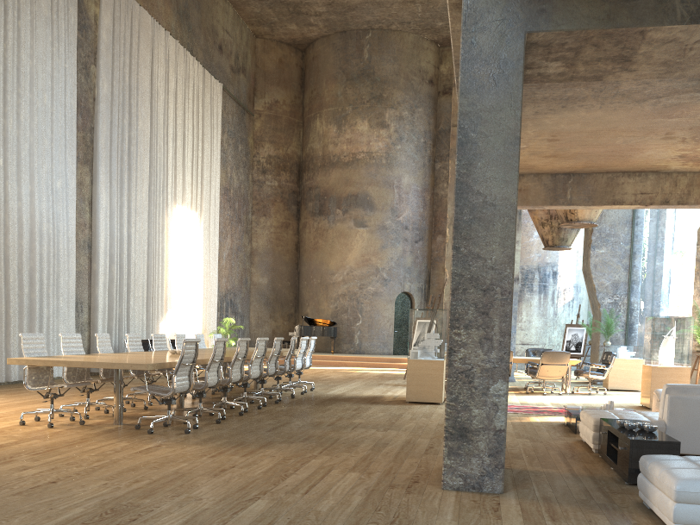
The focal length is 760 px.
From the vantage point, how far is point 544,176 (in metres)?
13.1

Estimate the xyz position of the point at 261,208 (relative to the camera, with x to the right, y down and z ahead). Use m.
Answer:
(-3.25, -1.95, 28.40)

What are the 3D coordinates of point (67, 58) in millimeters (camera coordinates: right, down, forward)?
(-5584, -3983, 15606)

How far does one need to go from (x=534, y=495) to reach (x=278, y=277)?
77.3 feet

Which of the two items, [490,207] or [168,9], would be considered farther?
[168,9]

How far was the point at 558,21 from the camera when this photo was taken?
18.5 ft

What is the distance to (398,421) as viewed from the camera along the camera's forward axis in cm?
962

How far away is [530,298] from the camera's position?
85.7 ft

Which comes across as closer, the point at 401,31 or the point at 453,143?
the point at 453,143

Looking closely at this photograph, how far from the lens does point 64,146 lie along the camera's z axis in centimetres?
1539

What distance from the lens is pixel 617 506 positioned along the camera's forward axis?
5100mm

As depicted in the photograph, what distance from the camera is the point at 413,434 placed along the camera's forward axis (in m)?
8.42

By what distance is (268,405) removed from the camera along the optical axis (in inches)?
439

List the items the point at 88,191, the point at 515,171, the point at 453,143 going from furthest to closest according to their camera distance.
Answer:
the point at 453,143, the point at 88,191, the point at 515,171

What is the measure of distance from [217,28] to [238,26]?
2169 millimetres

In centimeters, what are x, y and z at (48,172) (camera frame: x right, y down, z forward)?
(-576, -170, 1472)

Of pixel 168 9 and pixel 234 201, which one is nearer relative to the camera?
pixel 168 9

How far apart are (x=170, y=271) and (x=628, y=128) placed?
1323cm

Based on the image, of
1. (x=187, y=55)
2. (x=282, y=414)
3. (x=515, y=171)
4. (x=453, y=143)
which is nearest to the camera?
(x=515, y=171)

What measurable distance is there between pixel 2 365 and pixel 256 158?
54.8 ft

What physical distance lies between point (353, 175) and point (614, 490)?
2246 centimetres

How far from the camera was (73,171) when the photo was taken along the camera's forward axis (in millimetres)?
15690

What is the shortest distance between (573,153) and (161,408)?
7030 millimetres
